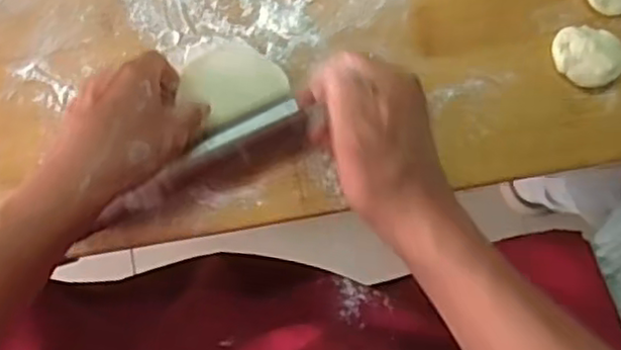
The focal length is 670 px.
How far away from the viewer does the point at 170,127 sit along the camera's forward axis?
43.7 cm

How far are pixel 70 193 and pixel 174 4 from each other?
21.2 centimetres

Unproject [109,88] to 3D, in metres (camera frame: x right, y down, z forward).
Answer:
(-0.132, -0.057, 0.425)

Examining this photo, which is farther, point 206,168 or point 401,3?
point 401,3

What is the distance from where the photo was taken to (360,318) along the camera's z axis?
599 mm

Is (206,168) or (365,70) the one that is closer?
(365,70)

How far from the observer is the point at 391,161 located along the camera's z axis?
400mm

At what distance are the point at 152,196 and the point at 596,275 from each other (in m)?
0.330

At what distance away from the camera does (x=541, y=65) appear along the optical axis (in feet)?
1.783

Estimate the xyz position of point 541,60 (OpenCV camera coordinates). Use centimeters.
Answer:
(18.1, -9.3, 54.4)

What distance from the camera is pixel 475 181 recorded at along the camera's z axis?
0.543m

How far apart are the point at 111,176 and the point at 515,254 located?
1.211 feet

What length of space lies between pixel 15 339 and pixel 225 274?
8.09 inches

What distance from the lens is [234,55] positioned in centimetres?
53.1

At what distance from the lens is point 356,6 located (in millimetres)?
538

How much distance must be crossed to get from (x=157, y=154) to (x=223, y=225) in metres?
0.124

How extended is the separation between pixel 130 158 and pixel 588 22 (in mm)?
374

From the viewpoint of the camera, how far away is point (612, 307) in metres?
0.502

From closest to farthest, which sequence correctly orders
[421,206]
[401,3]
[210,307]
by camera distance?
[421,206] → [401,3] → [210,307]

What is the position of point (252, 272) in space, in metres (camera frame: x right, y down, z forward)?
(-0.057, 0.090, 0.649)

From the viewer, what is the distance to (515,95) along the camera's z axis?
0.542m

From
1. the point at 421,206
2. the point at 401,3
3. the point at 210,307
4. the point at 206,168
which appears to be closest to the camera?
the point at 421,206
